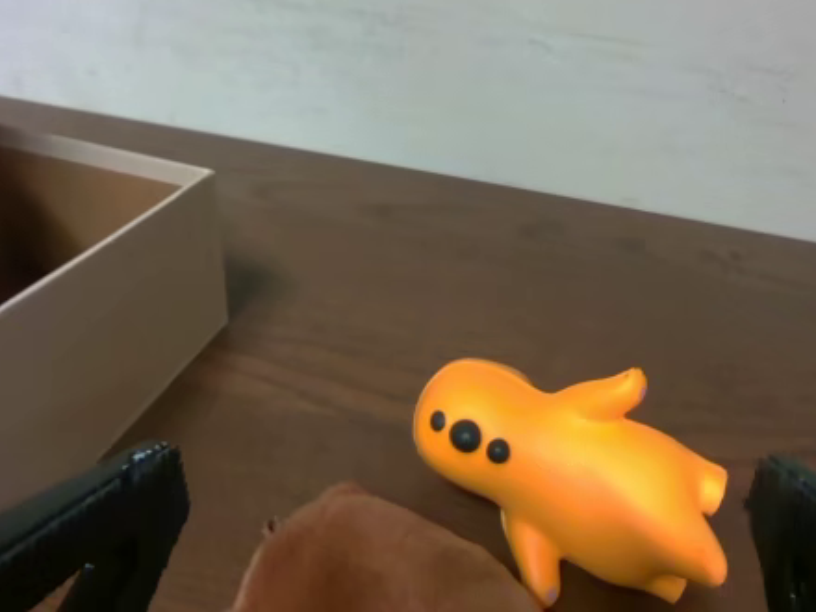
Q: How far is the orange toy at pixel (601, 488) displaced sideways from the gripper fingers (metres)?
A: Close to 0.054 m to the right.
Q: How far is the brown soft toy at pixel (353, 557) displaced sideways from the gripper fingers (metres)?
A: Close to 0.035 m to the left.
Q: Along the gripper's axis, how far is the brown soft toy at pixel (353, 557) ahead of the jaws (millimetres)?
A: Estimated 66 mm.
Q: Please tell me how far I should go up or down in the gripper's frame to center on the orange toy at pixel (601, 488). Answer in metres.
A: The gripper should go 0.103 m down.
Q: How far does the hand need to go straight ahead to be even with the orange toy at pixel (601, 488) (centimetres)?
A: 10.8 cm from the fingertips.
